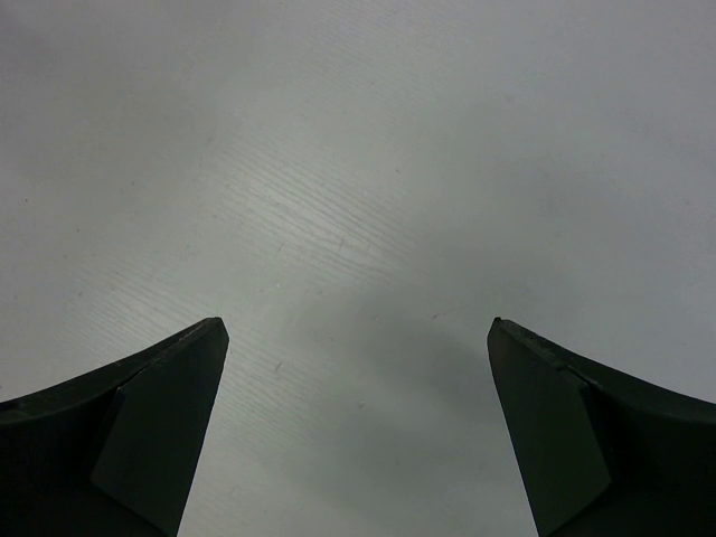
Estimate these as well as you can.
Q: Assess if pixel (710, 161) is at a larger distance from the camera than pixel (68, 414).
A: Yes.
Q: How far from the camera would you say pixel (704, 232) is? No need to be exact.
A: ~26 centimeters.
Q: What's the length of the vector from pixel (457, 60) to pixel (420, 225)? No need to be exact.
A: ~10 centimeters.
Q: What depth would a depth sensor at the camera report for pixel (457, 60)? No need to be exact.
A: ~27 centimeters.
